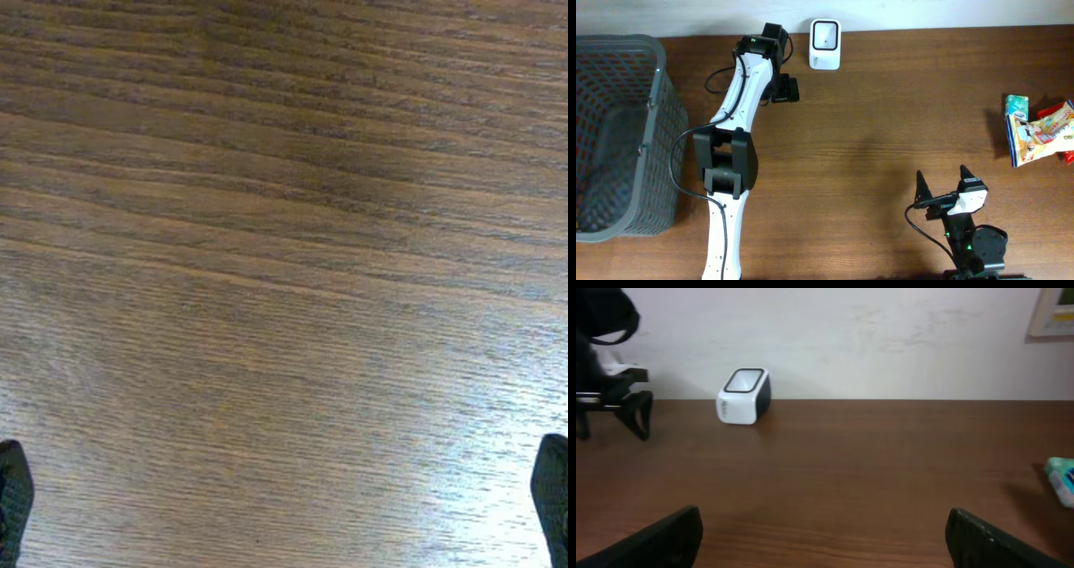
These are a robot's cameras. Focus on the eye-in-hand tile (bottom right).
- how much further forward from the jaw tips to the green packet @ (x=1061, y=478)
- That'd be 18.7 cm.
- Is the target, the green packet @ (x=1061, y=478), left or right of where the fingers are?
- For the green packet @ (x=1061, y=478), it's right.
